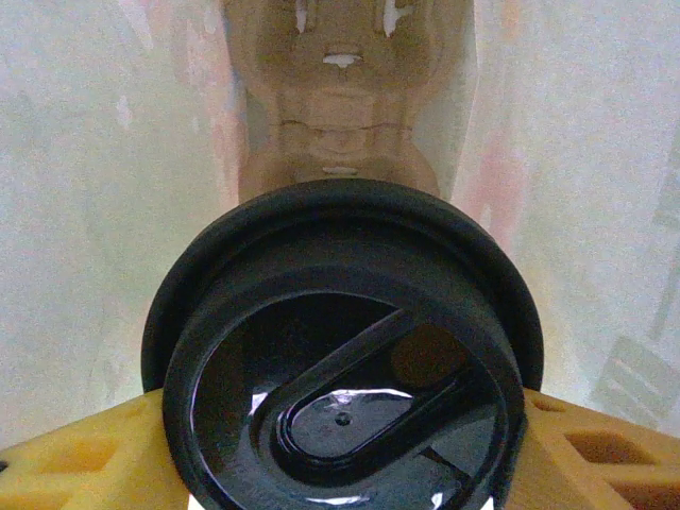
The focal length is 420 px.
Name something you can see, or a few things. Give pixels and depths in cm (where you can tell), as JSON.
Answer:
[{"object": "brown cardboard carrier", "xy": [340, 106]}, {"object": "takeout coffee", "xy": [340, 361], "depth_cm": 7.8}]

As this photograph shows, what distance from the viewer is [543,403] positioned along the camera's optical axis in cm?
8.0

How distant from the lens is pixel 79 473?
0.061 m

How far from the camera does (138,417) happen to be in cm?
7.7

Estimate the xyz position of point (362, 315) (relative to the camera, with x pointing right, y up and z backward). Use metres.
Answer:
(0.005, -0.011, -0.078)

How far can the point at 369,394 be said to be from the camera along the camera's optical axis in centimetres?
8.3

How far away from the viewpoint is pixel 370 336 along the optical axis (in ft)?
0.253

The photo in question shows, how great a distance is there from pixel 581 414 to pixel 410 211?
4.9 centimetres

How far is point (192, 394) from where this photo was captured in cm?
7.7

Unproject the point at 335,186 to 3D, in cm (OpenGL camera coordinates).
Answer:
(0.0, 1.4, -8.4)

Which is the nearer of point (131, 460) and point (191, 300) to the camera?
point (131, 460)

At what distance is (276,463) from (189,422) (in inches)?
0.78

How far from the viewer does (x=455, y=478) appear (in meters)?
0.085

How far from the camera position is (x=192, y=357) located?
74mm

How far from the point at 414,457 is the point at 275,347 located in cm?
3.5

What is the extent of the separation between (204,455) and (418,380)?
4.5 cm
